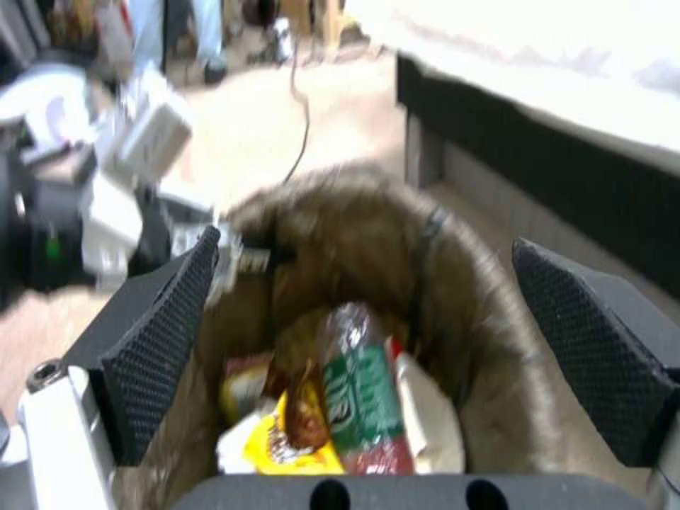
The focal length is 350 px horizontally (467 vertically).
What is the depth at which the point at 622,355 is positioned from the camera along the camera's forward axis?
76 mm

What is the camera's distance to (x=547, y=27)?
438 millimetres

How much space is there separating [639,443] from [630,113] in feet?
1.376

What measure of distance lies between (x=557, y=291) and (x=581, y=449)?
1.692 feet

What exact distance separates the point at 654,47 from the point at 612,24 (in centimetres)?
4.8

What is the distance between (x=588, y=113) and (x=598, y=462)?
353 millimetres

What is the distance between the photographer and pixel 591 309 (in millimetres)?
85

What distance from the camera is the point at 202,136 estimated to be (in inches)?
55.96

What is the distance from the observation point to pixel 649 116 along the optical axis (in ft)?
1.183

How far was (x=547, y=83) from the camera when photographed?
449 mm

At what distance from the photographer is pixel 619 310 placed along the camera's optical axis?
0.082 metres

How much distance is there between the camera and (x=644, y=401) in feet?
0.233

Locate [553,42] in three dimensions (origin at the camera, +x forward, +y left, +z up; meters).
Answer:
(0.434, -0.269, 0.201)

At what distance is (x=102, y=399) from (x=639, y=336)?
11.4 cm

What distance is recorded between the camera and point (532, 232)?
0.748 m

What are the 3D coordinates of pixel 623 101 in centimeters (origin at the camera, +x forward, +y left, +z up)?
(38.1, -31.4, 12.7)

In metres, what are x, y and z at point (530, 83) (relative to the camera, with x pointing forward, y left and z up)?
(0.468, -0.258, 0.174)
